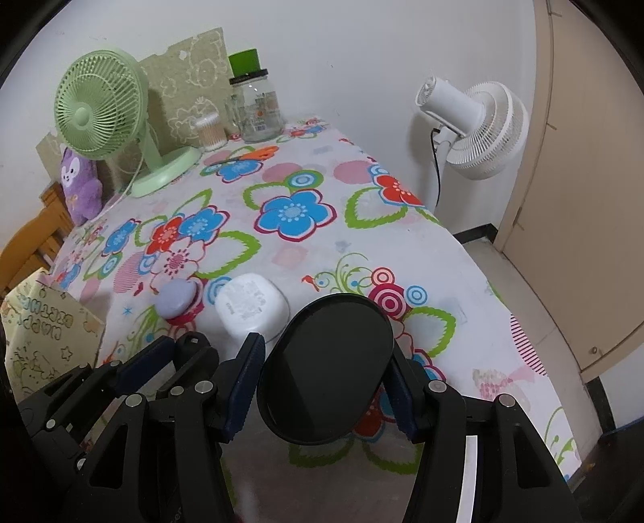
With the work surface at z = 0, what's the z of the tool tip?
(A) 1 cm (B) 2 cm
(B) 2 cm

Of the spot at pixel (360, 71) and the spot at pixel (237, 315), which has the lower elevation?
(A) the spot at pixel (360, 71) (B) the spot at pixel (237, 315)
(B) the spot at pixel (237, 315)

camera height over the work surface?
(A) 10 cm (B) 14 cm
(B) 14 cm

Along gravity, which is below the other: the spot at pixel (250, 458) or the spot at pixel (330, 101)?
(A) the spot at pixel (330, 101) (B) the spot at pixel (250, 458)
(B) the spot at pixel (250, 458)

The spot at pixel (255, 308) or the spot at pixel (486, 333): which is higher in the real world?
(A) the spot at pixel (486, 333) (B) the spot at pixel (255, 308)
(B) the spot at pixel (255, 308)

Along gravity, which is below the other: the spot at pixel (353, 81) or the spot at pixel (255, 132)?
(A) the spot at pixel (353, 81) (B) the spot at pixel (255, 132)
(B) the spot at pixel (255, 132)

